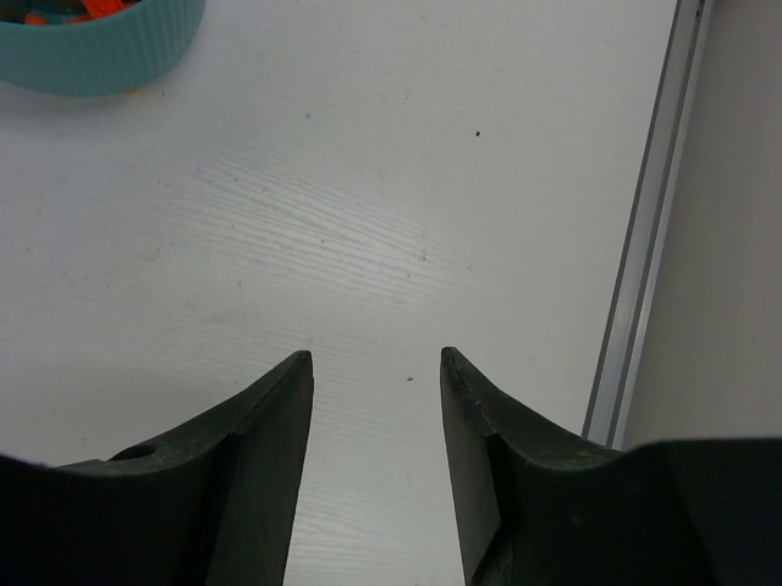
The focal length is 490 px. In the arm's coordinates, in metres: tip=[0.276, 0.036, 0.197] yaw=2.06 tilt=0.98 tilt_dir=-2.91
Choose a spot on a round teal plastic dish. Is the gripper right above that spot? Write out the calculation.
Round teal plastic dish: at (115, 54)
Where the gripper would land: (288, 341)
Error right in the picture ≈ -0.091 m
Error up in the picture ≈ 0.133 m
Picture right, in the arm's axes = (cos(yaw), sin(yaw)) = (cos(2.06), sin(2.06)) = (-0.470, 0.883)
Picture up, in the arm's axes = (-sin(yaw), cos(yaw)) = (-0.883, -0.470)
Move = error right · picture right + error up · picture up = -0.091 · (-0.470, 0.883) + 0.133 · (-0.883, -0.470) = (-0.075, -0.143) m
New position = tip + move = (0.276, 0.036) + (-0.075, -0.143) = (0.201, -0.107) m
Distance to move = √((-0.075)² + (-0.143)²) = 0.161 m
Lined up (within 0.02 m)? 0.161 ≥ 0.02, so no
